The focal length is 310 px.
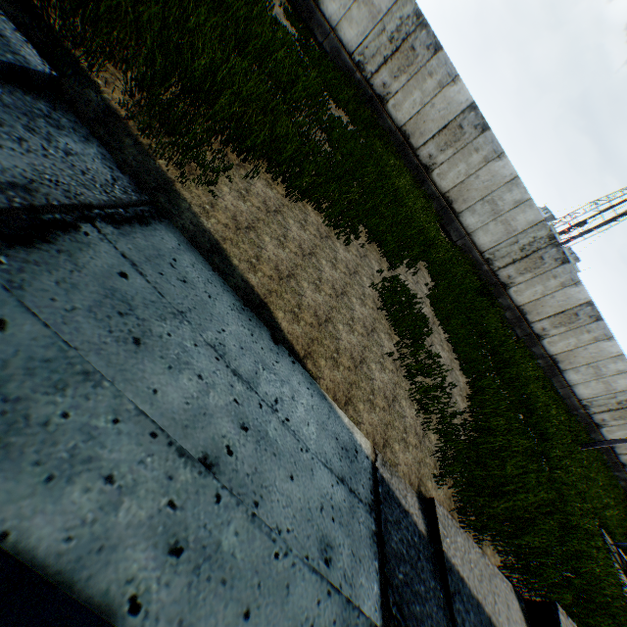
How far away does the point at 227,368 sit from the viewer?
3174mm

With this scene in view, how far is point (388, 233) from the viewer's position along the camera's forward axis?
9.23 m

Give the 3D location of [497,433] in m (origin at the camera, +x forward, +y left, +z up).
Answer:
(7.61, -4.46, -2.91)

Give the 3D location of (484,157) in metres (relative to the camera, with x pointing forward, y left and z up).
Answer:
(13.98, -7.62, 6.97)

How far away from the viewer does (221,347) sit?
10.8 feet

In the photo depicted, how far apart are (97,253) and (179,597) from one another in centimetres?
259

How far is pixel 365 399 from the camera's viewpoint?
5.25 m

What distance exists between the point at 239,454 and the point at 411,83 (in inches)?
641

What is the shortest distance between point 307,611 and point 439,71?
17.1 meters

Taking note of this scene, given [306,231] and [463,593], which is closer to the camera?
[463,593]

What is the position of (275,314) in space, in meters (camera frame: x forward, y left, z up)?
(4.58, 0.55, -0.02)

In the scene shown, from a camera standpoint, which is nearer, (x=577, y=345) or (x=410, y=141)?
(x=410, y=141)

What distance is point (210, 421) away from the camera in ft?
8.54

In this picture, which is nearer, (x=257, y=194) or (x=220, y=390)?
(x=220, y=390)

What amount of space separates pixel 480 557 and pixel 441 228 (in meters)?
14.4

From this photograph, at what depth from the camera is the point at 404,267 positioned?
948 cm

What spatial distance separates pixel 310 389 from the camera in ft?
14.1

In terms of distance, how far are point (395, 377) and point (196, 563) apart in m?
4.87

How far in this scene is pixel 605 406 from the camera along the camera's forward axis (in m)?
18.0

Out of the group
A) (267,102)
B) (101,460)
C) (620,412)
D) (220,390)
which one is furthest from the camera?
(620,412)

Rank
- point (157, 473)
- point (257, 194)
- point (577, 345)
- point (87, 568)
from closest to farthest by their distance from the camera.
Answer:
1. point (87, 568)
2. point (157, 473)
3. point (257, 194)
4. point (577, 345)

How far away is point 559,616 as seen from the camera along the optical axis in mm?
5320

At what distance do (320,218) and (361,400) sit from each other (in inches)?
156
